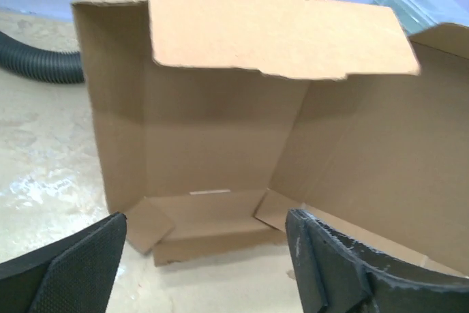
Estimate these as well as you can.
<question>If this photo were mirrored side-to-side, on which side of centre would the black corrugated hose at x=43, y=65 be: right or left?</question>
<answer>right</answer>
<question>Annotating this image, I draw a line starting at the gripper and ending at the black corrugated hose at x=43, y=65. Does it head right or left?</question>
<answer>left</answer>
